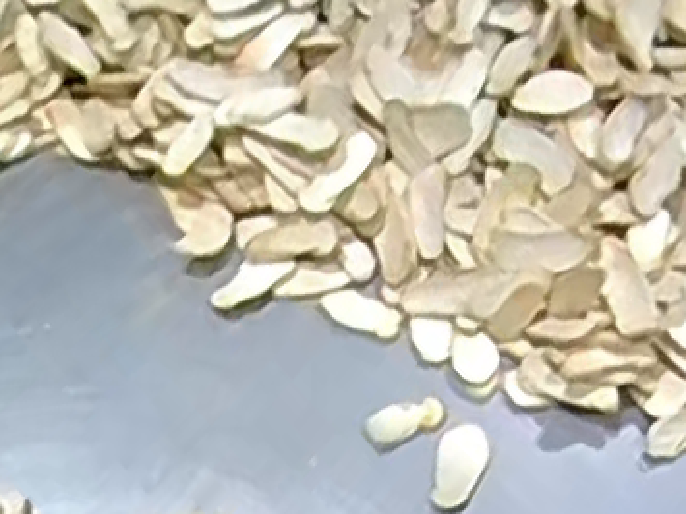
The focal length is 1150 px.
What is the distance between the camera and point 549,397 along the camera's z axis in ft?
1.55

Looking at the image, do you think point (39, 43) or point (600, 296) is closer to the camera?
point (600, 296)

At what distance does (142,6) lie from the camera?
55.7 cm

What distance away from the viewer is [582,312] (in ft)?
1.58

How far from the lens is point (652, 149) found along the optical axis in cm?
49.3

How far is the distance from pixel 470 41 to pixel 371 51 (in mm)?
46

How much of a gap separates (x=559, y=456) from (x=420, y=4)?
22.6 cm

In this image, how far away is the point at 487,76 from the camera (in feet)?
1.74

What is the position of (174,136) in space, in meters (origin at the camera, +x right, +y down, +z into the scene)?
(-0.078, -0.056, 0.545)

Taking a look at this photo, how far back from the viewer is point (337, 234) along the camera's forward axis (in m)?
0.51

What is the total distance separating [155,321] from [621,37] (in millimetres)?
244

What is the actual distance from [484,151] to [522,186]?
1.33 inches

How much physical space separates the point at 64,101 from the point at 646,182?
0.28m

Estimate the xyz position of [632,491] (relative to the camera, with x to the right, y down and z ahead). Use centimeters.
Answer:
(11.7, 9.5, 45.5)

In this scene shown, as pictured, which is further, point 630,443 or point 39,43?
point 39,43

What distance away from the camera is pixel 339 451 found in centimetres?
47.0

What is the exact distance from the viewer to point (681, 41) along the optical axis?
544 mm

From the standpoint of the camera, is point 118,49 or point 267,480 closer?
point 267,480

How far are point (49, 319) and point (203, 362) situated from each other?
0.07 meters

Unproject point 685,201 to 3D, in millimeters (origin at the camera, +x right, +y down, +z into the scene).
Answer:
(150, -24, 496)

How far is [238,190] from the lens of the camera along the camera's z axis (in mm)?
536
